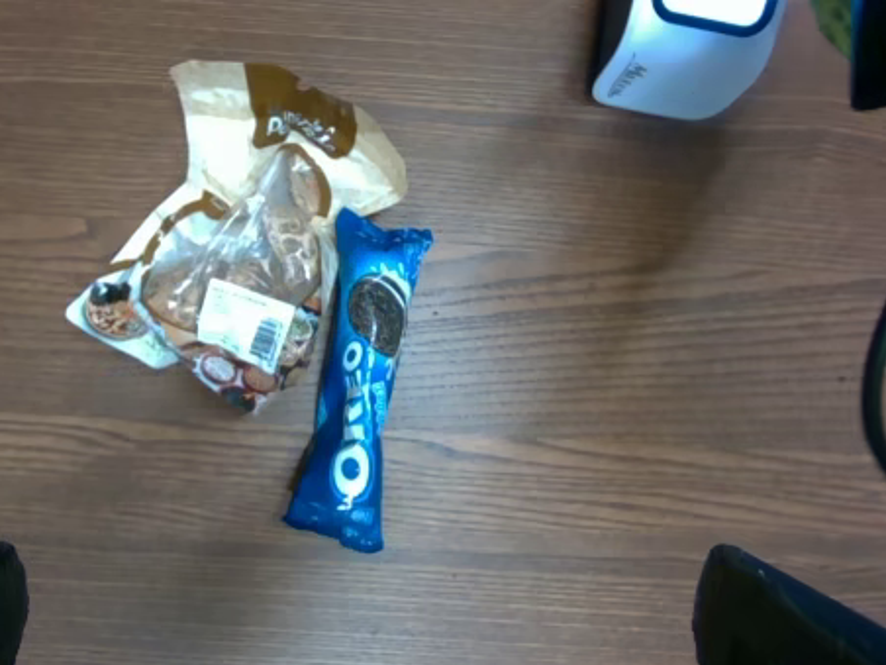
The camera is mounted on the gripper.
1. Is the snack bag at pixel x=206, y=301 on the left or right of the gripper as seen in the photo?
Relative to my fingers, the snack bag at pixel x=206, y=301 is on my left.
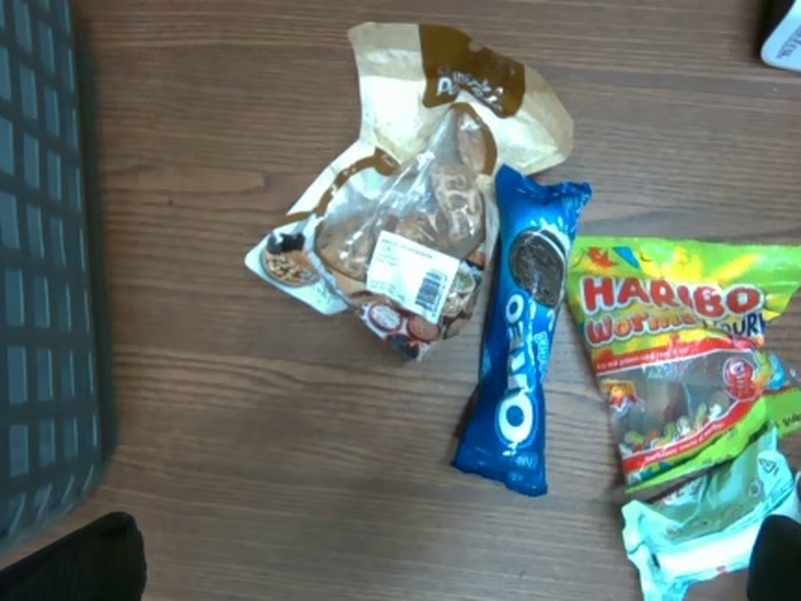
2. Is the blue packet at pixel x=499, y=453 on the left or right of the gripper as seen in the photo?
Relative to my fingers, the blue packet is on my right.
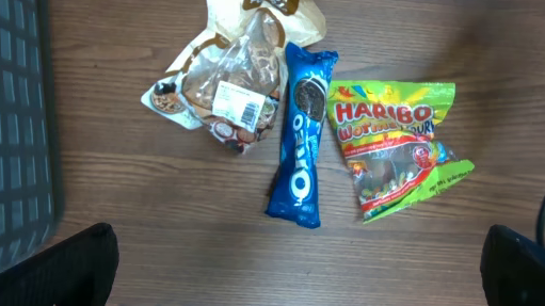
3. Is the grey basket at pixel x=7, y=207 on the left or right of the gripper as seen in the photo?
Relative to my fingers, the grey basket is on my left.
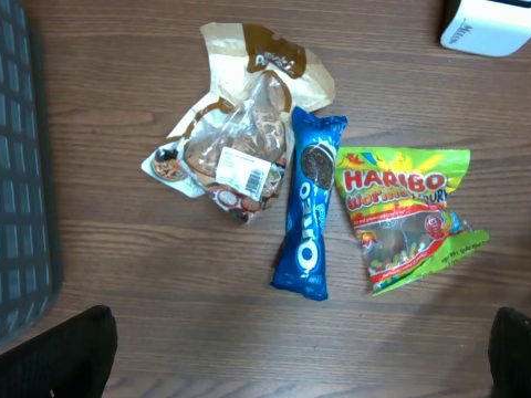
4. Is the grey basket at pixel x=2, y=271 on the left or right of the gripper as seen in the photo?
Relative to my fingers, the grey basket is on my left.
